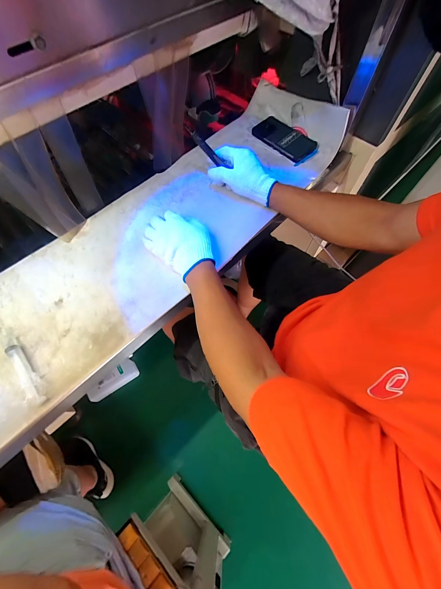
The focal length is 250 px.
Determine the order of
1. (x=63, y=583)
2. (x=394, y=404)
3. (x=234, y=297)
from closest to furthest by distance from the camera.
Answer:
(x=394, y=404)
(x=63, y=583)
(x=234, y=297)

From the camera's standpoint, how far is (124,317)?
467 mm

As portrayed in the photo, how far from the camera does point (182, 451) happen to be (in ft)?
3.497

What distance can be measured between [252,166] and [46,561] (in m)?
0.798

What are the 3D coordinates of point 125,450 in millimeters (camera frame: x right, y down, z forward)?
(-393, 646, 1038)

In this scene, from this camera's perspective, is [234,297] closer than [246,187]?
No

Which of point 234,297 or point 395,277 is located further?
point 234,297

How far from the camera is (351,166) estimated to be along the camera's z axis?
2.270ft

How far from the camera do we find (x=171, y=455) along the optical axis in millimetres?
1043

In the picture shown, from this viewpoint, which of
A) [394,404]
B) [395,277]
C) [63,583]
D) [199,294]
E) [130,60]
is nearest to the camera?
[394,404]

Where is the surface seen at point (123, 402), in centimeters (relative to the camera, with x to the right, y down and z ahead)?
(-43.1, 47.8, 110.9)

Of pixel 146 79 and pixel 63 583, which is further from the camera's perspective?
pixel 146 79

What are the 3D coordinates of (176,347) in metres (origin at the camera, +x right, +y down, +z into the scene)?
(-0.109, 0.132, 0.627)

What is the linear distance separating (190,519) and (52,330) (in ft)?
2.644

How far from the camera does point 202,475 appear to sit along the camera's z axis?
103.7 centimetres

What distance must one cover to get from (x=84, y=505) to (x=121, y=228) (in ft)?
2.063

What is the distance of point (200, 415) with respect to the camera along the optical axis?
46.21 inches

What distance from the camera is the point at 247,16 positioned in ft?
1.734

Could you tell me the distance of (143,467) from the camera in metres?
1.010

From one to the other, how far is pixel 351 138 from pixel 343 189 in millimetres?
150

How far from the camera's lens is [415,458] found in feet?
0.525

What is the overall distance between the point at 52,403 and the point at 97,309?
16.7 centimetres

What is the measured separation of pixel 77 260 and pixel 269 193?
42.7cm
